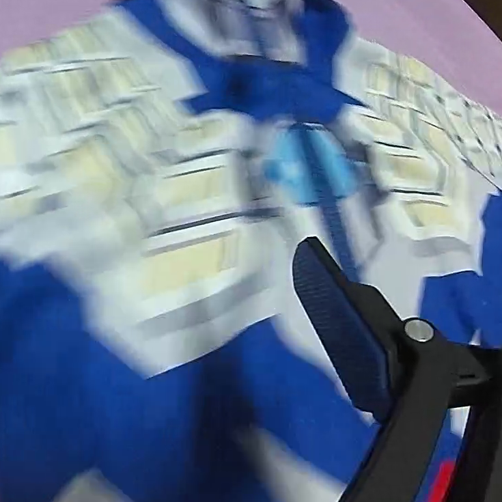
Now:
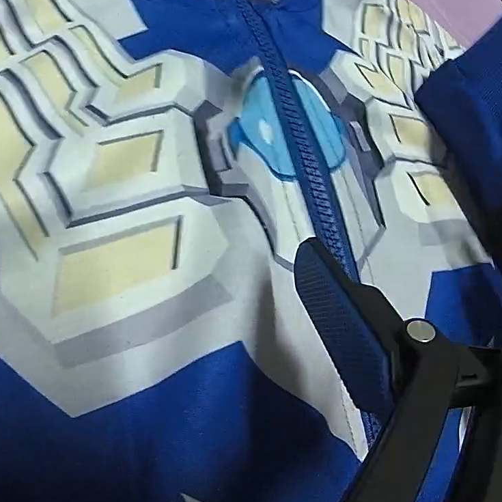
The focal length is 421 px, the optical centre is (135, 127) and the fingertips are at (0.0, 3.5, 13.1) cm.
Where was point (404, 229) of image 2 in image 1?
[400, 244]
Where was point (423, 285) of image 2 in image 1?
[418, 287]
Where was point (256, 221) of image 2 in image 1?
[286, 234]
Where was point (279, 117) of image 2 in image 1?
[301, 158]
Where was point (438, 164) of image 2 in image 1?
[432, 192]
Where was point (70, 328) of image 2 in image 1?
[149, 309]
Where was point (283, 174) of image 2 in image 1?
[304, 202]
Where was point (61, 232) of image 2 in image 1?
[141, 241]
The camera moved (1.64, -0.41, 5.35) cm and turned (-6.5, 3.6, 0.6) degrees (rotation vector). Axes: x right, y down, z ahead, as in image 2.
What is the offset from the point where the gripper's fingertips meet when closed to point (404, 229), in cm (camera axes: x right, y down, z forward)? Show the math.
Match in image 1: (400, 244)
Lens distortion: too large to triangulate
Estimated depth ≈ 15.0 cm
Right of the camera ≈ 11.6 cm
Down from the camera ≈ 4.4 cm
From the fingertips = (right, down, depth) - fingertips = (11.6, 4.4, 15.0) - (0.0, 3.5, 13.1) = (11.6, 0.9, 1.9) cm
Between the fingers? no
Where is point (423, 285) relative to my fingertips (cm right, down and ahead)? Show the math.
Match in image 1: (418, 287)
Lens distortion: too large to triangulate
Estimated depth ≈ 13.6 cm
Right of the camera ≈ 12.0 cm
Down from the camera ≈ 6.6 cm
From the fingertips = (right, down, depth) - fingertips = (12.0, 6.6, 13.6) - (0.0, 3.5, 13.1) = (12.0, 3.1, 0.5) cm
Between the fingers? no
